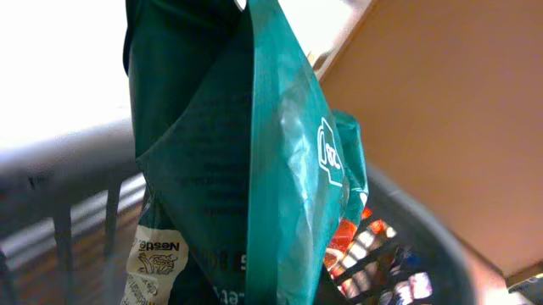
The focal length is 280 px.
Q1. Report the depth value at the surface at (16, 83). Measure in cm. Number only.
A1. 20.3

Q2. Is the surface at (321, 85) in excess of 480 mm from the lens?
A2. yes

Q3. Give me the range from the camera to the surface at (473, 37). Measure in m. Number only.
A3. 0.682

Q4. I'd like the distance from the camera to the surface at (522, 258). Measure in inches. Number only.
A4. 31.4

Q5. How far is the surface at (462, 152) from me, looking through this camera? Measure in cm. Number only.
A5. 78.0

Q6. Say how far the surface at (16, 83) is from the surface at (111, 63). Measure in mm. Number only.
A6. 72

